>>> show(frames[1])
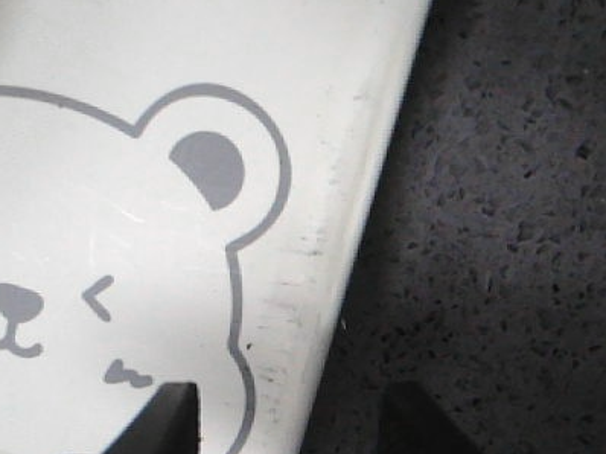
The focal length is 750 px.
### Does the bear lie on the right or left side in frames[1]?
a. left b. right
a.

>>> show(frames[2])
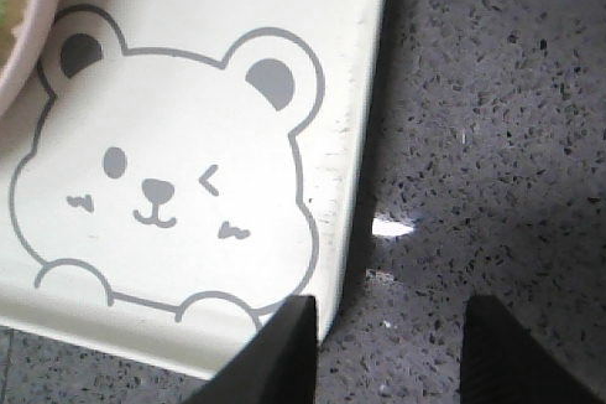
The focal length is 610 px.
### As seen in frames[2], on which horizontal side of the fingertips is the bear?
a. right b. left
b.

